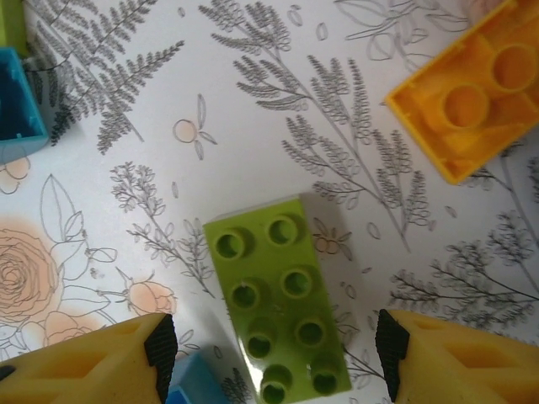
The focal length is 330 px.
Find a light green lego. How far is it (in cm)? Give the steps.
Pixel: (278, 307)
Opposite edges: (231, 320), (326, 292)
Apparent span = √((326 - 231)² + (320 - 292)²) = 99 px
Real span ≈ 3.1 cm
Depth = focal length · real span / apparent span = 330 · 3.1 / 99 = 10.3 cm
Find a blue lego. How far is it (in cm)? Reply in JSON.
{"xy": [17, 105], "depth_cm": 10.9}
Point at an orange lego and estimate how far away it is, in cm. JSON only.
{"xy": [472, 101], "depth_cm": 9.0}
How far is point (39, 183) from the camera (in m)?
0.12
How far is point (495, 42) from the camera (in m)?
0.09
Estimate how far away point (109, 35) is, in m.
0.12
